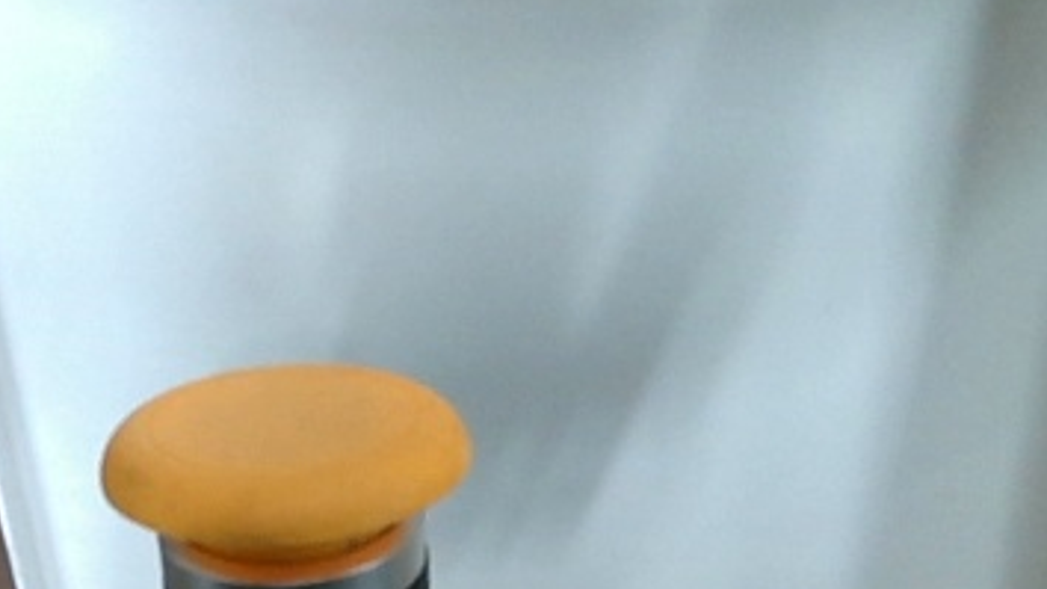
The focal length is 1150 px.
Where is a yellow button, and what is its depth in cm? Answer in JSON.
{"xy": [288, 460], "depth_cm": 12.0}
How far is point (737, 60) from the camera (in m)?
0.196
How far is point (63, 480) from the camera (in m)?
0.220
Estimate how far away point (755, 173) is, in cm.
20.5
